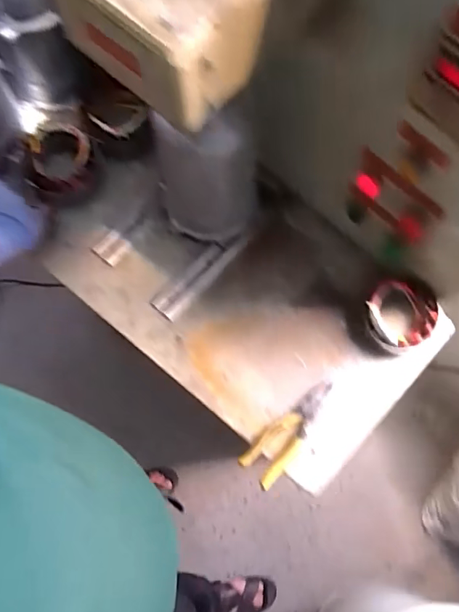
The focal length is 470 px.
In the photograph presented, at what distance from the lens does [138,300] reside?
75.6 centimetres

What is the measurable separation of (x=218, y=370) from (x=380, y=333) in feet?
0.834

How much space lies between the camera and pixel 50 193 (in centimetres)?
80.3

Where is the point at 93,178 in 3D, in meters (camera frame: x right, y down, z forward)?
(-0.206, -0.182, 0.813)

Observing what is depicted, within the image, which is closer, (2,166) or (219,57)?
(219,57)

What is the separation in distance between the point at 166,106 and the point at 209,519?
3.879 ft

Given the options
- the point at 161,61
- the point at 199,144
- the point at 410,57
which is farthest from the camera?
the point at 199,144

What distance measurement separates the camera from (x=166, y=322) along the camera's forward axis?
0.743m

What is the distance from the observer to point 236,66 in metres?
0.484

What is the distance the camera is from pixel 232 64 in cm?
47.7

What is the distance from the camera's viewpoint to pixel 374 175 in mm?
643

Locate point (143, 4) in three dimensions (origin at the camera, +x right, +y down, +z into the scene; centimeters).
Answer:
(-6.5, -23.0, 44.9)

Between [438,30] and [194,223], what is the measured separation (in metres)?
0.414

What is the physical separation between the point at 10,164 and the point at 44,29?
182mm

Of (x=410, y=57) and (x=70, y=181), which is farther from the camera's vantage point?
(x=70, y=181)

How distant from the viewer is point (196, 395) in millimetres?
702

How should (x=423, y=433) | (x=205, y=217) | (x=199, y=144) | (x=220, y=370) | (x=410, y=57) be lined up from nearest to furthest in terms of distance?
(x=410, y=57), (x=199, y=144), (x=220, y=370), (x=205, y=217), (x=423, y=433)

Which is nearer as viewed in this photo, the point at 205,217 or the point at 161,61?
the point at 161,61

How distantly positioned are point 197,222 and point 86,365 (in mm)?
1125

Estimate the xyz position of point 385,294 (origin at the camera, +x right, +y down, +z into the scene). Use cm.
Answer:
(24.6, -1.0, 73.2)

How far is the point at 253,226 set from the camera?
799mm

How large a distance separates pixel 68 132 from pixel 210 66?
0.433 m

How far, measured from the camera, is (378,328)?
701 mm
